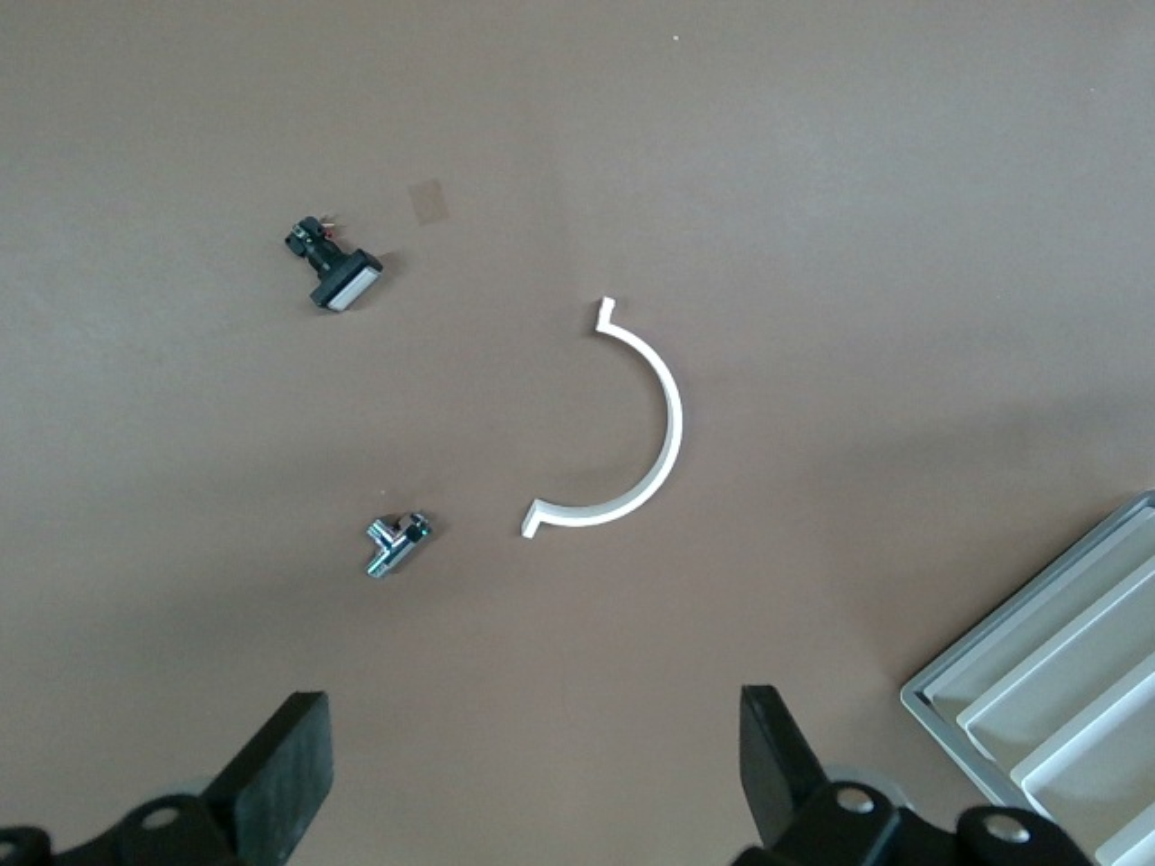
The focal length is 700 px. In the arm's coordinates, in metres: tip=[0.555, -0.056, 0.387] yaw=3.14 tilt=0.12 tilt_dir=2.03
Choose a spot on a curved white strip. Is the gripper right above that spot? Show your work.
Curved white strip: pixel (544, 513)
Where the gripper would land: (542, 423)
Error right in the image ≈ -0.001 m
Error up in the image ≈ -0.068 m
Image right, in the arm's axes = (cos(yaw), sin(yaw)) = (cos(3.14), sin(3.14)) = (-1.000, 0.002)
Image up, in the arm's axes = (-sin(yaw), cos(yaw)) = (-0.002, -1.000)
Move = error right × image right + error up × image up = -0.001 × (-1.000, 0.002) + (-0.068) × (-0.002, -1.000) = (0.001, 0.068) m
Goal = tip + move = (0.555, -0.056) + (0.001, 0.068) = (0.556, 0.012) m
Distance to move = √(0.001² + 0.068²) = 0.068 m
Lined up (within 0.02 m)? 0.068 ≥ 0.02, so no
